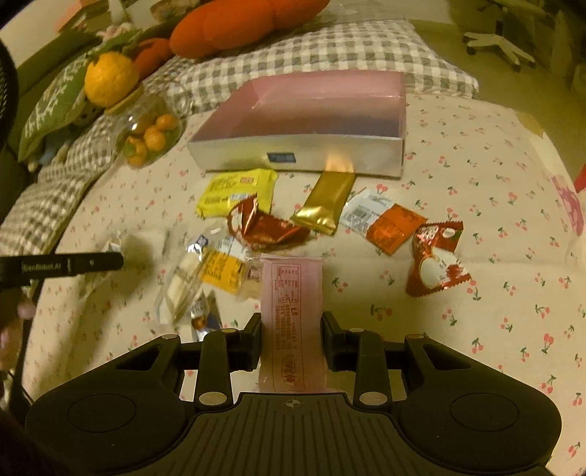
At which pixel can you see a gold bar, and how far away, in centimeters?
(327, 201), 25.5 centimeters

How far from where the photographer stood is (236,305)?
0.754 ft

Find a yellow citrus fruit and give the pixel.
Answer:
[108, 78]

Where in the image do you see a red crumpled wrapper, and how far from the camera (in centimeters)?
(264, 225), 22.3 centimeters

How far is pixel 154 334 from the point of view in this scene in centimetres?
23.6

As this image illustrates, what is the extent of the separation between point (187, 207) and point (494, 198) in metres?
0.354

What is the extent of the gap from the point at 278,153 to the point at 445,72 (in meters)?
0.323

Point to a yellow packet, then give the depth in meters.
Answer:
(238, 190), 0.278 meters

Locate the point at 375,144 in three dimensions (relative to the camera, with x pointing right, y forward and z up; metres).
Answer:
(0.074, 0.227, 0.099)

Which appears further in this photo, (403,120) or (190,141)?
(190,141)

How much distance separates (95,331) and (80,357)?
42 mm

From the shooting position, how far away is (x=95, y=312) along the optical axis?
27.1cm

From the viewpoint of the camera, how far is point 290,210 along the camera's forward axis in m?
0.272

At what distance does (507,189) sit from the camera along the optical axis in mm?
226

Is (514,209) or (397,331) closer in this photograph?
(397,331)

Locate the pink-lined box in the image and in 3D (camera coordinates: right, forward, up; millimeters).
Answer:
(311, 109), at (27, 367, 213)

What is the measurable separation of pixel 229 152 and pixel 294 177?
82 mm

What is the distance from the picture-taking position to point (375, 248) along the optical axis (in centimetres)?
22.8

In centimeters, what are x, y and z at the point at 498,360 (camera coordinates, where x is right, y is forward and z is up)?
(15.5, 15.3, -8.2)

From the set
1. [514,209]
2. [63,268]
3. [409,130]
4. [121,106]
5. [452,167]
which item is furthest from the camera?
[121,106]

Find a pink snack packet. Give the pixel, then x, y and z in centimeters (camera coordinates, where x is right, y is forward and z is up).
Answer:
(292,311), at (-0.1, 12.9, -2.8)

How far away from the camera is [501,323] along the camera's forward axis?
166 millimetres

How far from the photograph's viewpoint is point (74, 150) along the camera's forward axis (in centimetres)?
47.9
